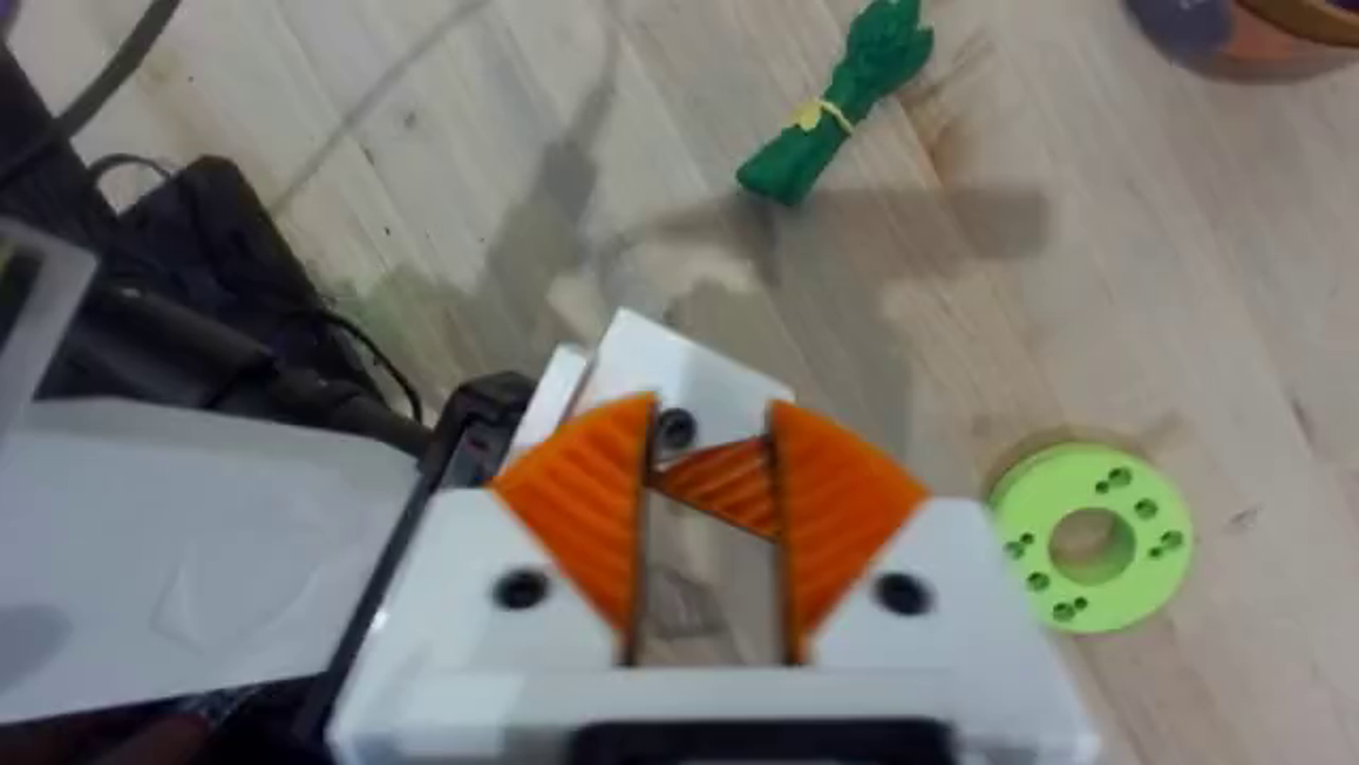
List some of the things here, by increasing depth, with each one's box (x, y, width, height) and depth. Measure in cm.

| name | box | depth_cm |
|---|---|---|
| green toy asparagus bundle | [737, 0, 197, 206] | 32.3 |
| lime green plastic disc | [990, 444, 205, 189] | 35.5 |

